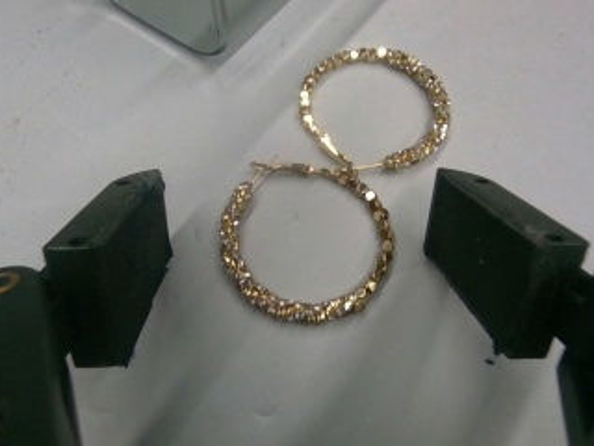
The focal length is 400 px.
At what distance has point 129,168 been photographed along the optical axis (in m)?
0.107

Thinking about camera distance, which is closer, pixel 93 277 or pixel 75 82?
pixel 93 277

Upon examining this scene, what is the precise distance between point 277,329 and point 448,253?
42 mm

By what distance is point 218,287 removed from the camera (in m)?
0.096

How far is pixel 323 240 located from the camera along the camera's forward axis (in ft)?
0.338

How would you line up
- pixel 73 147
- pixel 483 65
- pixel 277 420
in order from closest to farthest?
pixel 277 420 < pixel 73 147 < pixel 483 65

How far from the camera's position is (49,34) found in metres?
0.125

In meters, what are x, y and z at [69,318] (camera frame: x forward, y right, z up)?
(0.063, -0.037, -0.016)

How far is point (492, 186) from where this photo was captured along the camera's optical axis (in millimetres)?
85

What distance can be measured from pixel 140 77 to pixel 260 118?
40 mm

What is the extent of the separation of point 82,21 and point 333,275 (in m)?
0.115

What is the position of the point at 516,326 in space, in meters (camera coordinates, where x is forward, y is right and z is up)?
(0.071, 0.038, -0.018)

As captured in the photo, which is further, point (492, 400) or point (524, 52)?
point (524, 52)

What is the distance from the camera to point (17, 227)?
0.099 meters

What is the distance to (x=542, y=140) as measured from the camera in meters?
0.120

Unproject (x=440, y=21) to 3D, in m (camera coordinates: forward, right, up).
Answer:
(0.136, 0.048, 0.067)

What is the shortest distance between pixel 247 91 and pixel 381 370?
85mm

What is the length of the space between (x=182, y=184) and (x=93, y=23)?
6.9cm

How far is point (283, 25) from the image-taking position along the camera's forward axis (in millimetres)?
131

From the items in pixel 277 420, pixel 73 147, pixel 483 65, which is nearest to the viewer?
pixel 277 420

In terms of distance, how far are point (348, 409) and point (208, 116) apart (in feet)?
0.280

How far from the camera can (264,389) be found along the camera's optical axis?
8.9 centimetres

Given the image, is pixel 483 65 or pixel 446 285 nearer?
pixel 446 285
